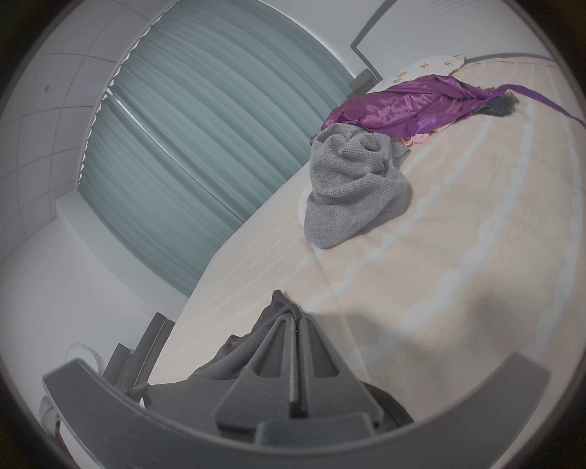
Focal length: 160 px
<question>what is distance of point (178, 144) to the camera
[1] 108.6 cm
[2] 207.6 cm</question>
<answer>[1]</answer>
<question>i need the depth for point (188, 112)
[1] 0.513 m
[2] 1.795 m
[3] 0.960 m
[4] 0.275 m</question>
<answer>[3]</answer>
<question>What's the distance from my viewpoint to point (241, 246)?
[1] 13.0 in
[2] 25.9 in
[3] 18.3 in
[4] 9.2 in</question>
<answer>[2]</answer>
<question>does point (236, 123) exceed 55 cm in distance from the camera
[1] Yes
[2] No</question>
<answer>[1]</answer>
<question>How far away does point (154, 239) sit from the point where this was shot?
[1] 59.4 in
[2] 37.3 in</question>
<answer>[1]</answer>
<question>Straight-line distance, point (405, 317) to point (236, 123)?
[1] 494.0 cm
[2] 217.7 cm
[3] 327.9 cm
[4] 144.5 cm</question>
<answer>[4]</answer>
